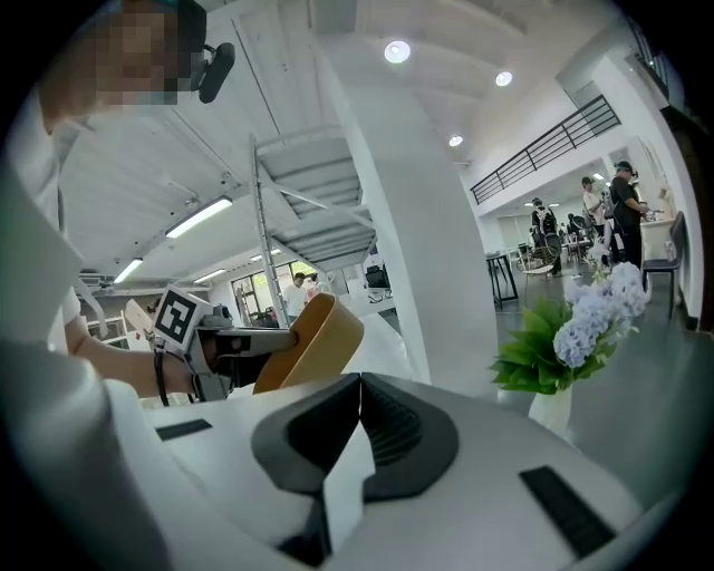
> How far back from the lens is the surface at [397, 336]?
134.3cm
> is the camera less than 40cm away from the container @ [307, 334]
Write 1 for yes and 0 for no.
1
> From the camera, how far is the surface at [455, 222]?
40.0cm
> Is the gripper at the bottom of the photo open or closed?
The black gripper's tips are touching, so it is closed.
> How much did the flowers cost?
I can't tell from the photo.
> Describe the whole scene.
This is a fisheye view of a bright, white indoor space with a large pillar, ceiling lights and a balcony with a dark railing. On the left, a person in a white top is using a device with a black-and-white square marker, next to a tan, curved object. Flowers stand on the right, and several people are in the background.
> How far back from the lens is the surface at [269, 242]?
62.1cm
